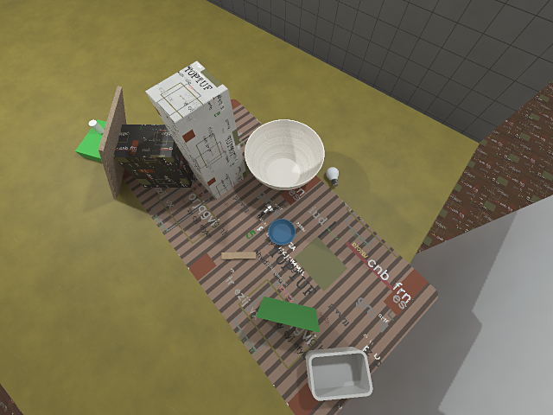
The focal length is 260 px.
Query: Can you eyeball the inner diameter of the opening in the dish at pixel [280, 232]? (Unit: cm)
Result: 5.3
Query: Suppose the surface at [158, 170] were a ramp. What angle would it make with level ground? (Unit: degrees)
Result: 90
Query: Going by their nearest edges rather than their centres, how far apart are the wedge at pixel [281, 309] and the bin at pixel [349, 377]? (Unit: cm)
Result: 3.3
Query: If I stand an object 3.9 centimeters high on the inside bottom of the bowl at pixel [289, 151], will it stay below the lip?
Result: Yes
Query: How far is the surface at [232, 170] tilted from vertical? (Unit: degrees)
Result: 0
